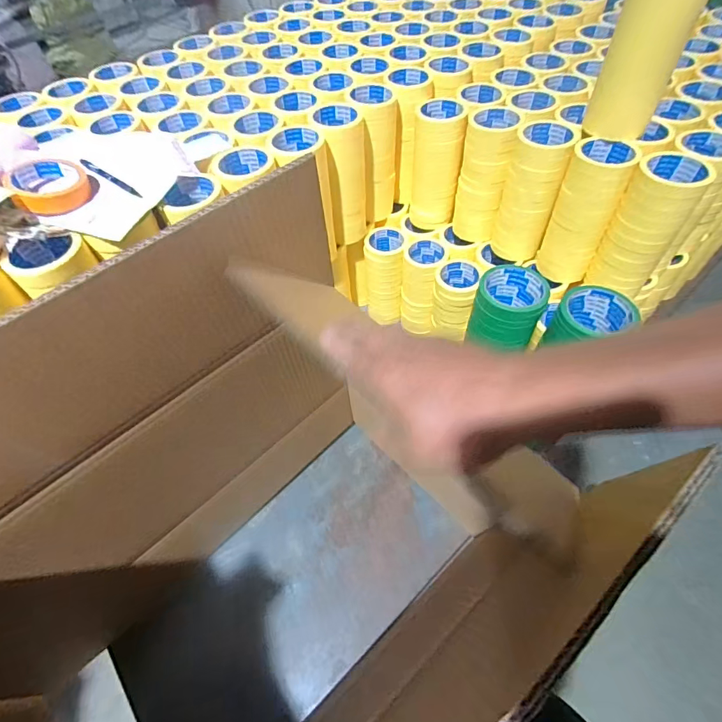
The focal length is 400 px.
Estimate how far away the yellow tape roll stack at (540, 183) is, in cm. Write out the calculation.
Opposite edges: (555, 121), (503, 259)
Actual span ~ 27.8 cm
Span in the image = sqrt((555 - 503)**2 + (259 - 121)**2) = 147 px
Depth = focal length * actual span / span in the image = 400 * 27.8 / 147 = 75.6 cm
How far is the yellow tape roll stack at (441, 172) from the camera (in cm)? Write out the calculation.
Opposite edges: (443, 98), (430, 230)
Actual span ~ 27.8 cm
Span in the image = sqrt((443 - 430)**2 + (230 - 98)**2) = 133 px
Depth = focal length * actual span / span in the image = 400 * 27.8 / 133 = 83.6 cm
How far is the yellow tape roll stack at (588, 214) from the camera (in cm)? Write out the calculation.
Opposite edges: (620, 141), (551, 281)
Actual span ~ 27.9 cm
Span in the image = sqrt((620 - 551)**2 + (281 - 141)**2) = 156 px
Depth = focal length * actual span / span in the image = 400 * 27.9 / 156 = 71.5 cm
